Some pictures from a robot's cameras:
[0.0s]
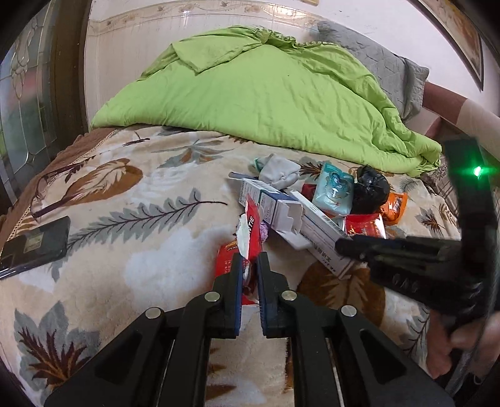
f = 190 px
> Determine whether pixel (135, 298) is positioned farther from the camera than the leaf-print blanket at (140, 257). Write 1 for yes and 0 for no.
0
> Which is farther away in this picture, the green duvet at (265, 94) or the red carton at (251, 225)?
The green duvet
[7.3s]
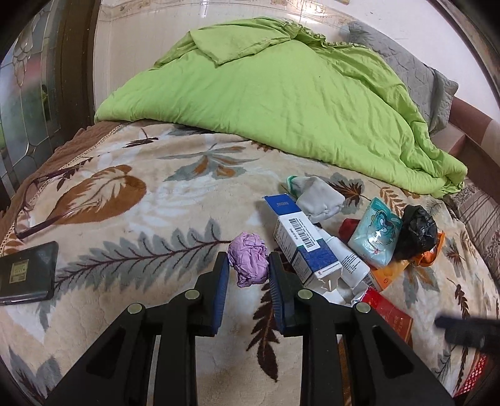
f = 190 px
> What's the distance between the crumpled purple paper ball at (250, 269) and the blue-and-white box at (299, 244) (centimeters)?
8.1 cm
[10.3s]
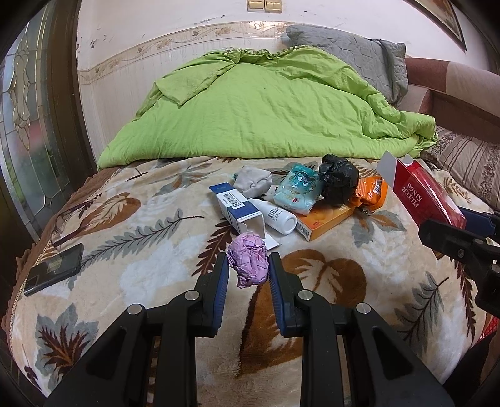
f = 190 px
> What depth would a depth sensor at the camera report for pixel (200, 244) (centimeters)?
23.6 cm
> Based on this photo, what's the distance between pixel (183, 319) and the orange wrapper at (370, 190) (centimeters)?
28.5 cm
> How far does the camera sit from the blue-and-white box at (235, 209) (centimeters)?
24.9 cm
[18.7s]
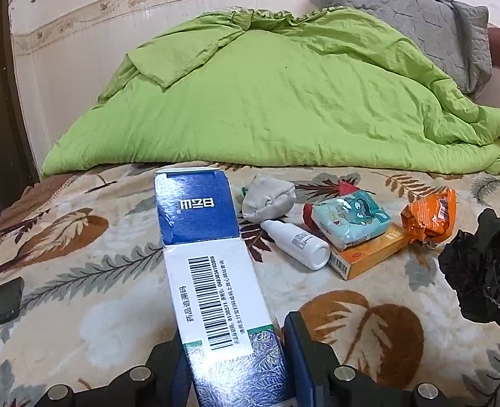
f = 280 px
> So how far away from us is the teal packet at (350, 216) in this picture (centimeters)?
26.5 cm
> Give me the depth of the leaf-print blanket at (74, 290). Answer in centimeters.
23.9 cm
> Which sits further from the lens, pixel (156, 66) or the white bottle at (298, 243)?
Pixel (156, 66)
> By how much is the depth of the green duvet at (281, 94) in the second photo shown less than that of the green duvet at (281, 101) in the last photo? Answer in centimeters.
18.9 cm
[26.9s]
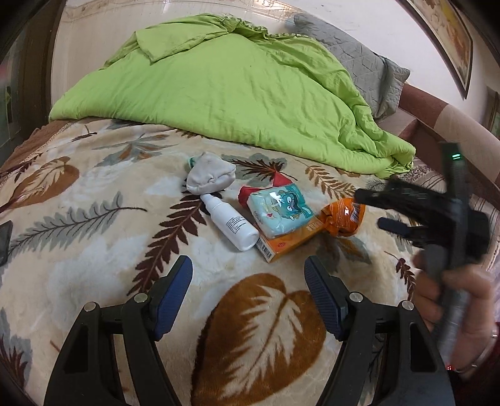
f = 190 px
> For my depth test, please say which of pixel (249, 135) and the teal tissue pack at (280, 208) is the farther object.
Pixel (249, 135)
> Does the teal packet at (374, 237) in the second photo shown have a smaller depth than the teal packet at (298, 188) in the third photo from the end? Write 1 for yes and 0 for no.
1
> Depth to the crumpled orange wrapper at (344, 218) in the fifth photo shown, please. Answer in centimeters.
23.3 cm
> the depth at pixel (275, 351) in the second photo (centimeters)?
11.8 cm
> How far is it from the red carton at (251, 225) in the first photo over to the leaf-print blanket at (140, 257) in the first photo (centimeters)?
12.3 cm
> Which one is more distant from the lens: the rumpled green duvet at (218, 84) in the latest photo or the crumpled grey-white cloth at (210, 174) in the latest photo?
The rumpled green duvet
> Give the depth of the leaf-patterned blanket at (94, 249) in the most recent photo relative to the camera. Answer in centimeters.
14.5 cm
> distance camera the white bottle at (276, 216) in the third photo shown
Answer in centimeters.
24.7 cm
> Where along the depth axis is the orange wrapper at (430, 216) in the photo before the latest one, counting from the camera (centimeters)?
25.8 cm
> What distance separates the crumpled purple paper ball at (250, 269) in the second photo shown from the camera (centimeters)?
10.3 cm
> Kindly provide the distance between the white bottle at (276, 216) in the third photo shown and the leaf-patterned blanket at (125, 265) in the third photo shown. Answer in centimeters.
21.2 cm
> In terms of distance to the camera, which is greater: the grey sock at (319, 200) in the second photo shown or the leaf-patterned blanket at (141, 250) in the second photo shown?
The grey sock
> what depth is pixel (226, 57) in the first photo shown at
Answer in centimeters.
42.8 cm
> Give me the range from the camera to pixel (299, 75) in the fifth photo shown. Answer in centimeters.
52.6 cm
